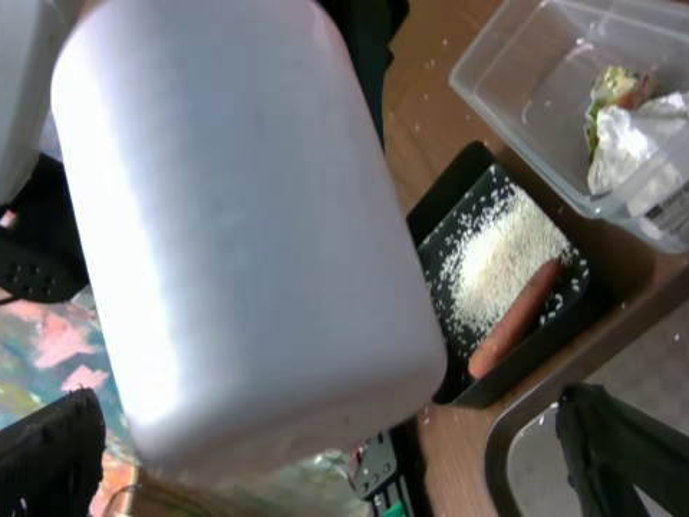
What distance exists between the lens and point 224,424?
2.97 inches

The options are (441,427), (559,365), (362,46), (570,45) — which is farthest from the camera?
(570,45)

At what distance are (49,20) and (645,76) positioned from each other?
446 mm

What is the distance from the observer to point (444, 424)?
468 mm

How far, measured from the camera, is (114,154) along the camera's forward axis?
8.6 cm

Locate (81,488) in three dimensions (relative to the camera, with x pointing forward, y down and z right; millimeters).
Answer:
(86, 44, -50)

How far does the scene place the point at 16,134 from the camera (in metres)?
0.272

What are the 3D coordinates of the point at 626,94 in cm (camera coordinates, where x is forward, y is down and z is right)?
(40.0, -13.8, 23.7)

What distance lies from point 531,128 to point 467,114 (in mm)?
150

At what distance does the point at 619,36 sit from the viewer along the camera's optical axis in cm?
43.9

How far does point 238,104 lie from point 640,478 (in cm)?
8.9

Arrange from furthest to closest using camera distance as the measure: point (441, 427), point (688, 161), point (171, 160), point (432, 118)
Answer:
point (432, 118) → point (441, 427) → point (688, 161) → point (171, 160)

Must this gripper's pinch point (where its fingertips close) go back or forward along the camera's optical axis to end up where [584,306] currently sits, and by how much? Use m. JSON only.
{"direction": "forward", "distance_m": 0.272}

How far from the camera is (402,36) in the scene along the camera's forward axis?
880 mm

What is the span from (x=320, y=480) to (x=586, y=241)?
147.5 centimetres

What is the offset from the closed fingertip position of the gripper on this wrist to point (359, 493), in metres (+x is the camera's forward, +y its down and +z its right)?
(0.392, 0.211, 0.020)

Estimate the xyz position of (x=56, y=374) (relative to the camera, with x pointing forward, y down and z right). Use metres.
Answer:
(1.205, 0.310, -0.772)

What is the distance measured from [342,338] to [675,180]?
0.307 m

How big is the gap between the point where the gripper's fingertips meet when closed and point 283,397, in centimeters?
2.3

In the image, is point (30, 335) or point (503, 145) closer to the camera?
point (503, 145)

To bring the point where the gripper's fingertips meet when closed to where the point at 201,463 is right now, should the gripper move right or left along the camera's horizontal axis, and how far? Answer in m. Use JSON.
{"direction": "left", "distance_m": 0.021}

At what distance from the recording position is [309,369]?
0.076 meters

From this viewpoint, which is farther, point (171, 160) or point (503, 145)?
point (503, 145)

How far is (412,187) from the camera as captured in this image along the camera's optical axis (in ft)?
2.353

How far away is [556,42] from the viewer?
1.731ft

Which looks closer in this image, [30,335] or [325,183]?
[325,183]

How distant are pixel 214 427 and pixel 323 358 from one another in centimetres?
2.1
